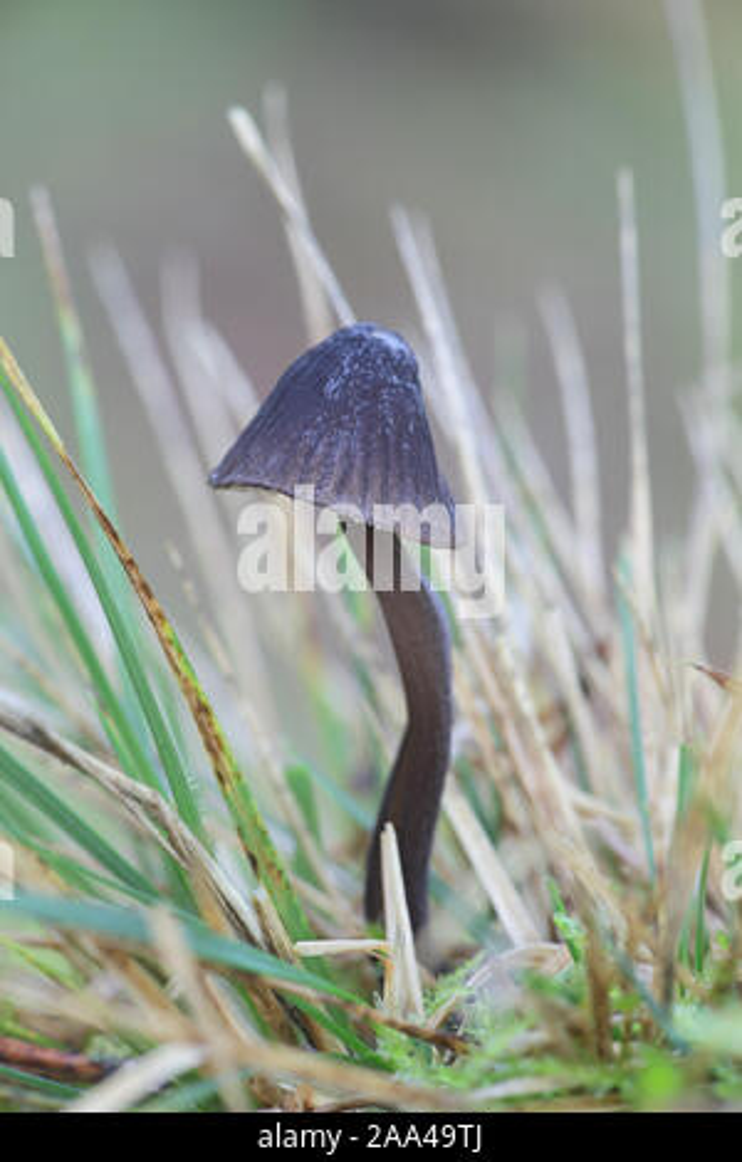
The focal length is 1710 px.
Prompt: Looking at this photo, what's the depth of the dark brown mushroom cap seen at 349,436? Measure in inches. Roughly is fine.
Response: 6

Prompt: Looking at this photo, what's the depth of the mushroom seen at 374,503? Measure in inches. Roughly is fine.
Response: 6

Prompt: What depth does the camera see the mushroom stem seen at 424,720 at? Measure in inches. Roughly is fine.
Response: 7

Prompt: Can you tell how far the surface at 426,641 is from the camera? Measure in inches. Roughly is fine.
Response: 7

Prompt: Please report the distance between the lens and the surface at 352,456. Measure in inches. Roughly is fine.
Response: 6

